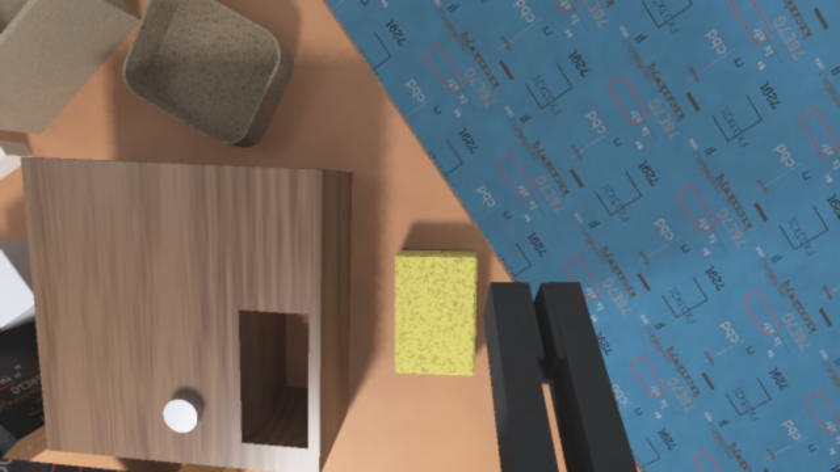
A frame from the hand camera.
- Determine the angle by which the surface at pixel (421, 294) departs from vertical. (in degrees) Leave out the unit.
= 90
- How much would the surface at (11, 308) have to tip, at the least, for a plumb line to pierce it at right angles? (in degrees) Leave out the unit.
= 1
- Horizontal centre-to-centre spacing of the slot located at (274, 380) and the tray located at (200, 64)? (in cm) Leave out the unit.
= 24
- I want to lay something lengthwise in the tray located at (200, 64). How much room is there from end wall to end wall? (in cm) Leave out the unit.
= 11
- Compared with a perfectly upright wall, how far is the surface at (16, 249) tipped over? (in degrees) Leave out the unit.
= 0
